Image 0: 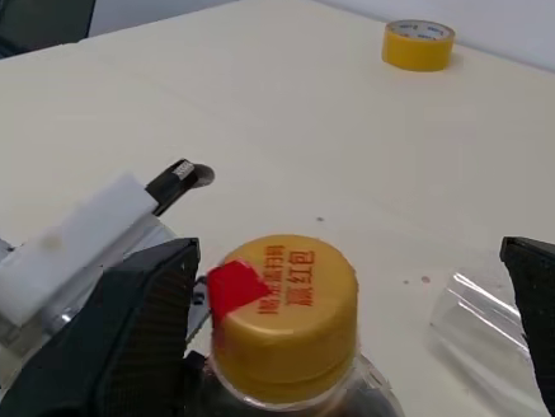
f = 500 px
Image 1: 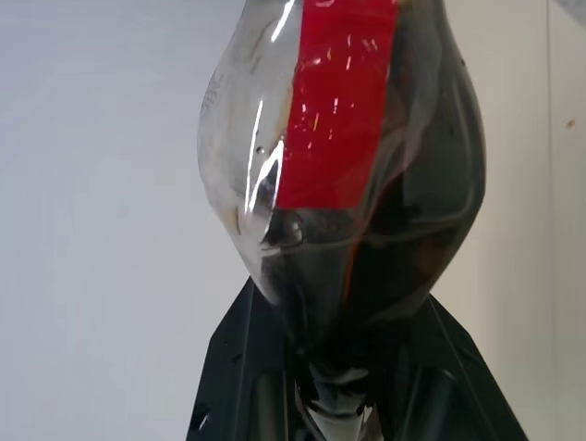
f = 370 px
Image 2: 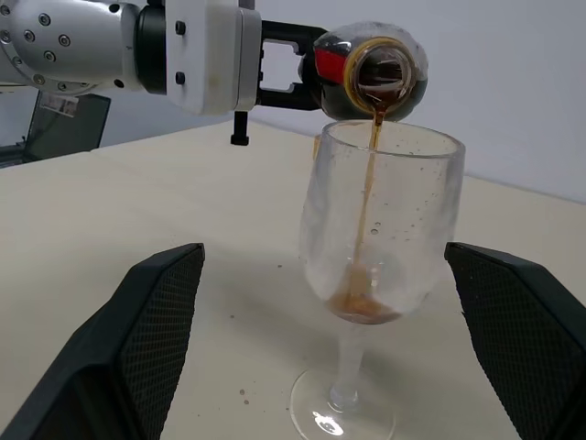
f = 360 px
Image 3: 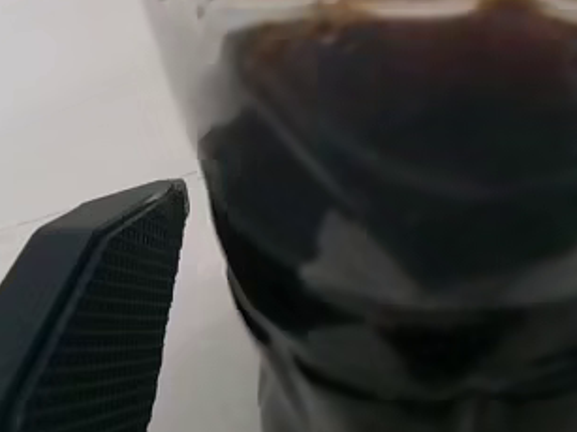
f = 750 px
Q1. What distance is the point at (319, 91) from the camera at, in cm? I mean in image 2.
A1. Roughly 20.2 cm.

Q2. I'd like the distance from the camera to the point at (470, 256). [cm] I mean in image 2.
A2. 9.2 cm.

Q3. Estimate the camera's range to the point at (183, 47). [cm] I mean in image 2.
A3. It's 16.8 cm away.

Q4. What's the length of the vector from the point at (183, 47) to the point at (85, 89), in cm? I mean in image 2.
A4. Somewhere around 8.7 cm.

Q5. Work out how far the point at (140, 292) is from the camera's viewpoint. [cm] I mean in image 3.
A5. Estimated at 8.5 cm.

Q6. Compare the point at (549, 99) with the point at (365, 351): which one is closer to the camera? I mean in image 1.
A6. Pretty sure it's the point at (365, 351).

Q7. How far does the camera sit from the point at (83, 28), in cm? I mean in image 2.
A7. 19.0 cm from the camera.

